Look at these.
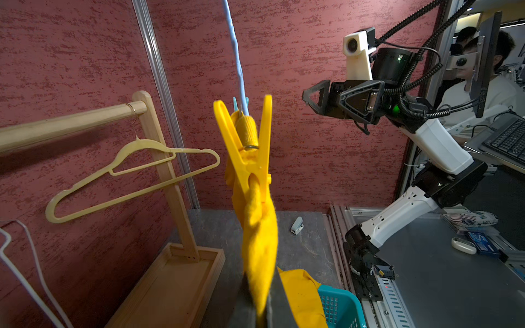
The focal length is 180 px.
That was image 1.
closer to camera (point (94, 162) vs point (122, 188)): point (94, 162)
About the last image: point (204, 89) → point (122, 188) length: 18 inches
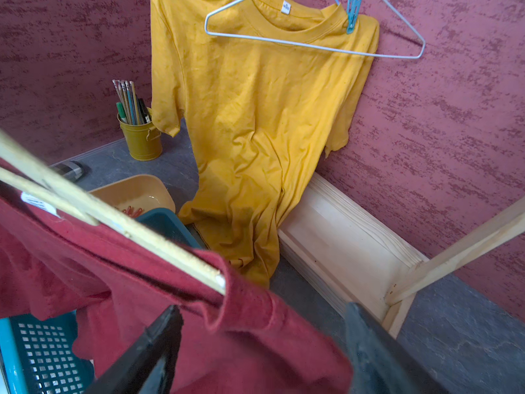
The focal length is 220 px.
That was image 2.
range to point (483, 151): 16 inches
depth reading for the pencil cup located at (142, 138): 24 inches
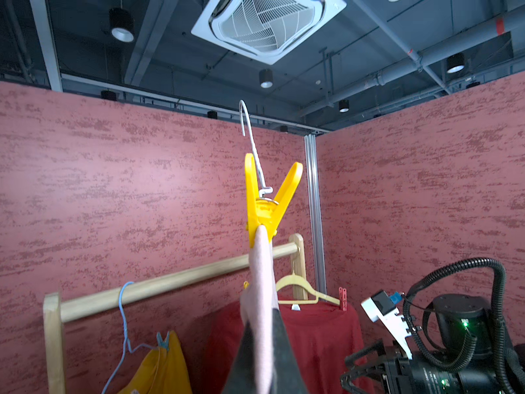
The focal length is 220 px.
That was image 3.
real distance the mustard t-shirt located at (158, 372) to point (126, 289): 8 inches
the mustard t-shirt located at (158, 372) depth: 18 inches
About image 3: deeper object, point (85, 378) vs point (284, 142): point (284, 142)
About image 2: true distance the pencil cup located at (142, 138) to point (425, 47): 26 inches
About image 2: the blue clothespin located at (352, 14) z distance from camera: 15 inches
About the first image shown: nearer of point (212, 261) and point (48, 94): point (48, 94)
